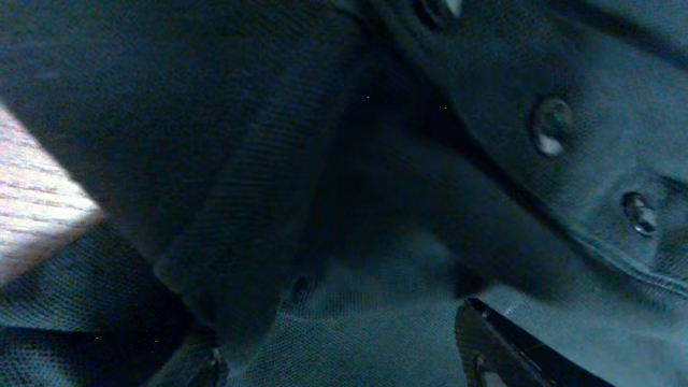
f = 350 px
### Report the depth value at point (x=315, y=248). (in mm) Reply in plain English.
The camera sees point (x=315, y=248) at a depth of 98 millimetres.

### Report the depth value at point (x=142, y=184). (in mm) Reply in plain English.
The camera sees point (x=142, y=184) at a depth of 77 millimetres.

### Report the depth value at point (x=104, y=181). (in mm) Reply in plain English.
The camera sees point (x=104, y=181) at a depth of 77 millimetres.

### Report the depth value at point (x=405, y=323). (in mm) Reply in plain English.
The camera sees point (x=405, y=323) at a depth of 114 millimetres.

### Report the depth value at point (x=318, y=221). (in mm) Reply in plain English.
The camera sees point (x=318, y=221) at a depth of 96 millimetres.

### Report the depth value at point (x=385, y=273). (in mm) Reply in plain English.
The camera sees point (x=385, y=273) at a depth of 103 millimetres.

